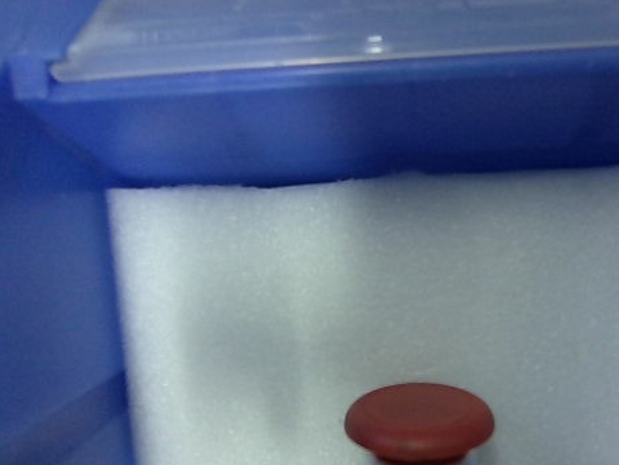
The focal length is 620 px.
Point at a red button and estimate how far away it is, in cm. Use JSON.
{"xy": [419, 426], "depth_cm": 15.2}
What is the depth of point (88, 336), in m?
0.161
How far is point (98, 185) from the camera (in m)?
0.169
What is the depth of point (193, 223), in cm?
17.4
